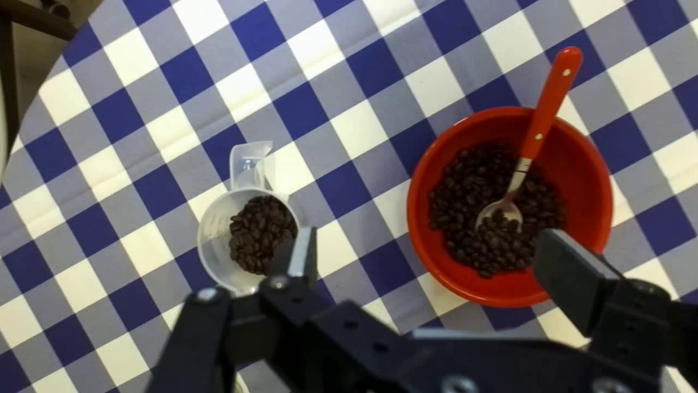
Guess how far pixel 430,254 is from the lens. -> In this image, the depth of pixel 430,254 is roughly 34.0 centimetres.
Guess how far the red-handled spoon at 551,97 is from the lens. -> In this image, the depth of the red-handled spoon at 551,97 is roughly 29.6 centimetres.
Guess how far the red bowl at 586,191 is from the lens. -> In this image, the depth of the red bowl at 586,191 is roughly 33.2 centimetres.
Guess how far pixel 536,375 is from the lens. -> In this image, the depth of pixel 536,375 is roughly 8.5 centimetres.
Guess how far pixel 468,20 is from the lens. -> In this image, the depth of pixel 468,20 is roughly 36.8 centimetres.
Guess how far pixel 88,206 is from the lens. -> In this image, the depth of pixel 88,206 is roughly 40.6 centimetres.
